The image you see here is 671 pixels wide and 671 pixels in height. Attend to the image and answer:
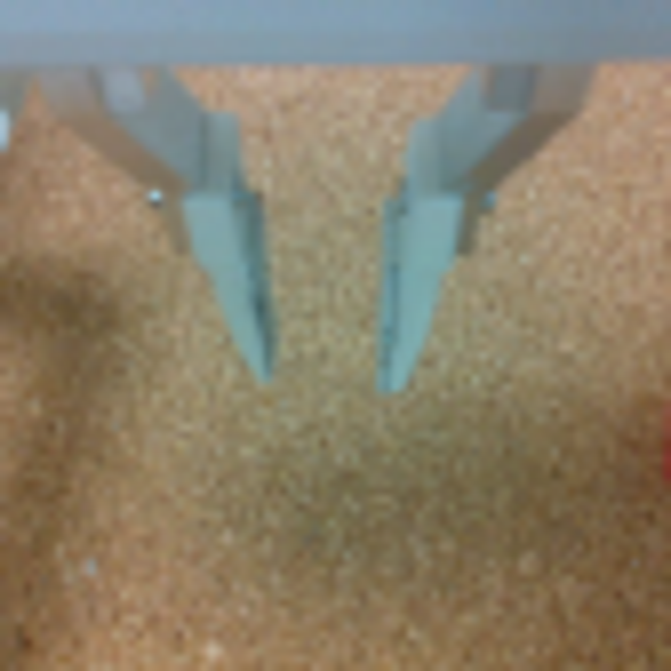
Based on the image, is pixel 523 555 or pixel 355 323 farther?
pixel 355 323

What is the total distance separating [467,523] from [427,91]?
0.208 m

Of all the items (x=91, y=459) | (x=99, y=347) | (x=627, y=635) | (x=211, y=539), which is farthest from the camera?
(x=99, y=347)

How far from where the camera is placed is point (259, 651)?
25.9cm

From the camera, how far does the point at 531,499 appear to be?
0.276 m

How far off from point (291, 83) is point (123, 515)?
8.64 inches

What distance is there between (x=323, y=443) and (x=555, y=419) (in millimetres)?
81

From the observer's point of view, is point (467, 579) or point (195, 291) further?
point (195, 291)

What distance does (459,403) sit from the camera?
0.298 metres

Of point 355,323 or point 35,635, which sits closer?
point 35,635

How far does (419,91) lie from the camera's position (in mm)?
389

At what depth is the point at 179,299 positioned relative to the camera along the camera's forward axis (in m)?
0.336

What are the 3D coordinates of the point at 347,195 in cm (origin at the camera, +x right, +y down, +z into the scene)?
(0.2, -6.0, 35.8)

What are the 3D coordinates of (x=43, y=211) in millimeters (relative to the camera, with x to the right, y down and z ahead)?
(-131, -55, 371)

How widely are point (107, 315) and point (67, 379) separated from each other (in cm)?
3.1

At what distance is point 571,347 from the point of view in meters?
0.306

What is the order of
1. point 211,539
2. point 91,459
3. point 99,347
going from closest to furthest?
point 211,539 < point 91,459 < point 99,347

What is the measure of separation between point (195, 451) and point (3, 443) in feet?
0.236

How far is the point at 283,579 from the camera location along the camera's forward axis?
270 mm

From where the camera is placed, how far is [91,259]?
353mm

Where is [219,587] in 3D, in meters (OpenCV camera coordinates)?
(-0.040, 0.081, 0.271)

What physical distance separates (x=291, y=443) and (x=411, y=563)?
60 millimetres

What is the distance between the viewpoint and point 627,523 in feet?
0.881
